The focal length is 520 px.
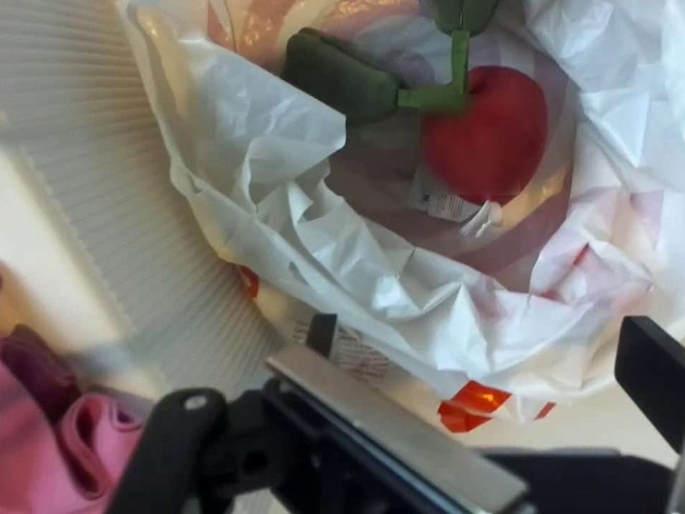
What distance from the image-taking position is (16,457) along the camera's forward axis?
0.690ft

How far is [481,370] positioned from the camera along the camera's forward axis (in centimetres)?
25.3

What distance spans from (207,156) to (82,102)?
2.51 inches

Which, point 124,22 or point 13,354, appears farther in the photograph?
point 124,22

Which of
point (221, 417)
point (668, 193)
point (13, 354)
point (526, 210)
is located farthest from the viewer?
point (526, 210)

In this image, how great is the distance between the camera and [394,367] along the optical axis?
14.69 inches

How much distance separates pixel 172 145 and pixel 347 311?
12.7cm

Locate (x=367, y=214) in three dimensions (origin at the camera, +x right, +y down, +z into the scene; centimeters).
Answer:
(1.8, -3.0, 36.7)

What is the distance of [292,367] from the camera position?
11.5 centimetres

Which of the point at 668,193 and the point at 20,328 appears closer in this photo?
the point at 20,328

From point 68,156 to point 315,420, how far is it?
20.1 cm

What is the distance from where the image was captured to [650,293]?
0.241 metres

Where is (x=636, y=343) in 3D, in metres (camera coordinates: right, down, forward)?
(0.085, 0.025, 0.146)

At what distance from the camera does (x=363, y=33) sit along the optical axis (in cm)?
33.5

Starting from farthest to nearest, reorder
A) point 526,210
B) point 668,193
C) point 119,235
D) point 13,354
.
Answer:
point 526,210, point 668,193, point 119,235, point 13,354

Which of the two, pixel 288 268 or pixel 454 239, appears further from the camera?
pixel 454 239

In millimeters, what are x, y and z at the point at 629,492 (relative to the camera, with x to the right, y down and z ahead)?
(47, 38, 81)

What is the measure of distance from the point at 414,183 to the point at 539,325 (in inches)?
5.65

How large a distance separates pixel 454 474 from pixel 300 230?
0.187 meters

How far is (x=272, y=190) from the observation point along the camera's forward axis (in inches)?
10.72

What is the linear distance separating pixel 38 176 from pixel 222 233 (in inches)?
3.77

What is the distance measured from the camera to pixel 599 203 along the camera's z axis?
0.973 feet

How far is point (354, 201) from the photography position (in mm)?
365
